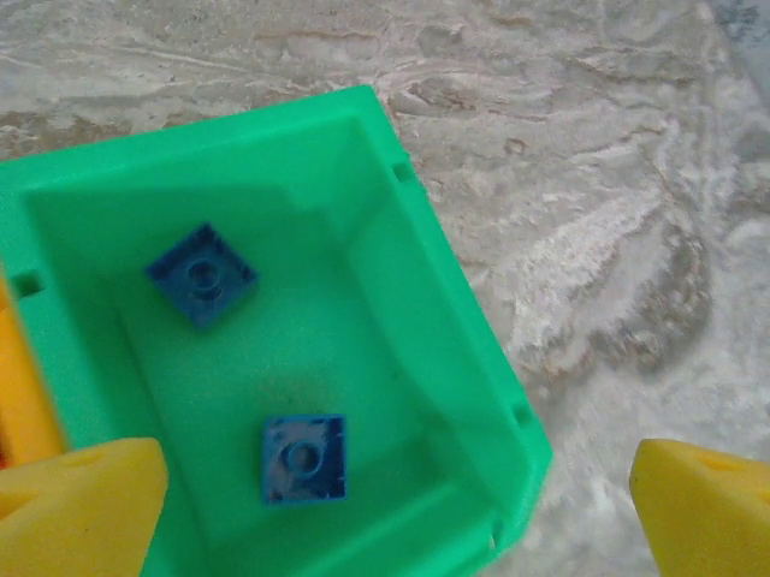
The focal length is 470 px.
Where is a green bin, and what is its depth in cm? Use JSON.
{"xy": [397, 313], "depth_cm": 19.4}
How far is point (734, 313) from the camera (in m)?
0.296
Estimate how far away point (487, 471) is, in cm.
17.3
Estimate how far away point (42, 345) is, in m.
0.116
